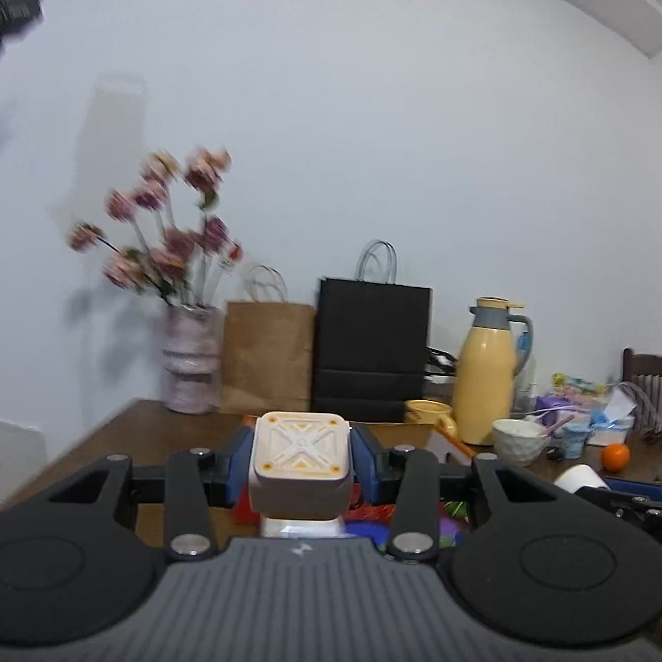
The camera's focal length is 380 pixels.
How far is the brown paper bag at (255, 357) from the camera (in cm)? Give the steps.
Actual size ~ 20.6 cm
Endpoints: (223, 356), (311, 360)
Apparent size = sqrt((311 - 223)**2 + (360 - 356)**2) = 88 px
Distance from the camera = focal length * actual size / apparent size = 380 * 20.6 / 88 = 89.0 cm
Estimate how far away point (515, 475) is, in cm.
8.3
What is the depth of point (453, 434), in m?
0.675
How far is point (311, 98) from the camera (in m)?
0.870
